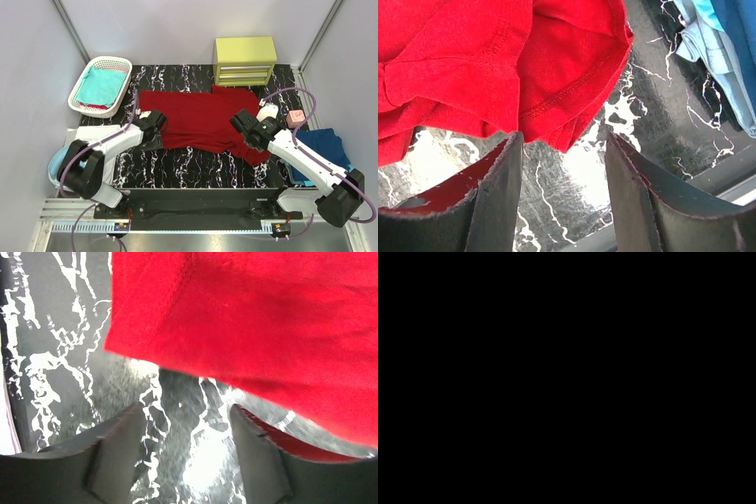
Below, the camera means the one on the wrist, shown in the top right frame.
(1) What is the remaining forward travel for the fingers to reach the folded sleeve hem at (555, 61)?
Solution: roughly 113 millimetres
